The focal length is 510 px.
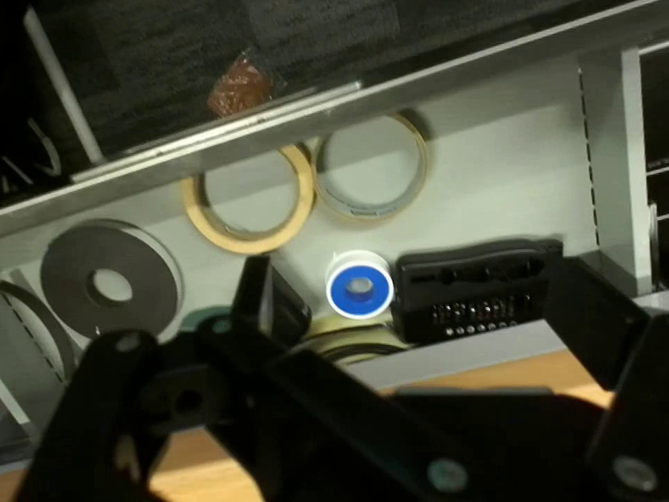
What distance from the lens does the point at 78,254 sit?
0.41 m

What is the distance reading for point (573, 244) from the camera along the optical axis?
40.9 cm

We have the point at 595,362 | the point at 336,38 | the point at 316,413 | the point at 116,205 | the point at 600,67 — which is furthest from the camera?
the point at 336,38

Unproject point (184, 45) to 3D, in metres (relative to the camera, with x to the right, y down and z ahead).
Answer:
(-0.338, -0.462, 1.143)

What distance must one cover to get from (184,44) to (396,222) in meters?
0.94

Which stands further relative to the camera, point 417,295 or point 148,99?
point 148,99

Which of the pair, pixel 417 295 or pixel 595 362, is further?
pixel 417 295

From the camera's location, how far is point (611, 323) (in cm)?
12.4

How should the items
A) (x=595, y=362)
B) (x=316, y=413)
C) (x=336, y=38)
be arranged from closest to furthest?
(x=316, y=413), (x=595, y=362), (x=336, y=38)

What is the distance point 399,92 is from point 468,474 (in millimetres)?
280

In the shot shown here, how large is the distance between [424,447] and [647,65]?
37.1 centimetres

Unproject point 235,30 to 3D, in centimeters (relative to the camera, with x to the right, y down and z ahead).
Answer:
(-22.0, -48.9, 113.0)

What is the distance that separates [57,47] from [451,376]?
1182mm

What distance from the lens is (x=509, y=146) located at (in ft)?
1.22

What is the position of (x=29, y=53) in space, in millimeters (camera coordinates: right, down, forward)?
(-684, -443, 1131)

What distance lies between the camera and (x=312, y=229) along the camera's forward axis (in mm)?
404

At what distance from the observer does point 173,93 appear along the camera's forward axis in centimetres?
118.4

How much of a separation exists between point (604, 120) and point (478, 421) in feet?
1.06

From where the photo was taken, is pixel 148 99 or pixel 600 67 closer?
pixel 600 67

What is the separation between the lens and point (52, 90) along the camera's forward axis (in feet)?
3.82

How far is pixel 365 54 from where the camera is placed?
1.15 metres

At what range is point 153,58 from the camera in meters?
1.15

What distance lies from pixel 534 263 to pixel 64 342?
0.41 m
